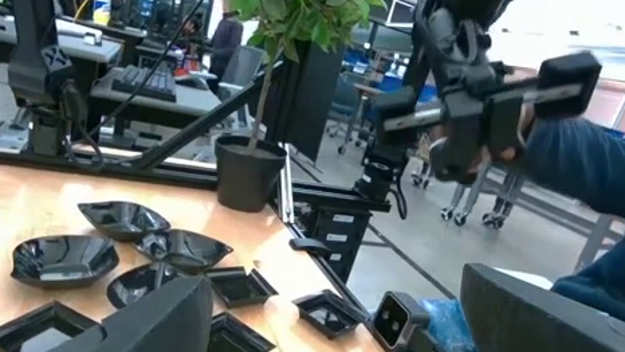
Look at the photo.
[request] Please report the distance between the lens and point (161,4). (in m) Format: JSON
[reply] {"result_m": 3.227}
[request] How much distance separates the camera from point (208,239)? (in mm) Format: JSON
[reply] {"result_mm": 490}
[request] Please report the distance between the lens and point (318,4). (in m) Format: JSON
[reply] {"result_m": 0.564}
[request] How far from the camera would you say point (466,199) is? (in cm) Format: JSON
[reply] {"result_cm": 359.9}
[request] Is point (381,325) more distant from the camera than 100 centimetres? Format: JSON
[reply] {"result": false}
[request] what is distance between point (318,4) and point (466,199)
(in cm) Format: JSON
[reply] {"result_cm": 330.6}
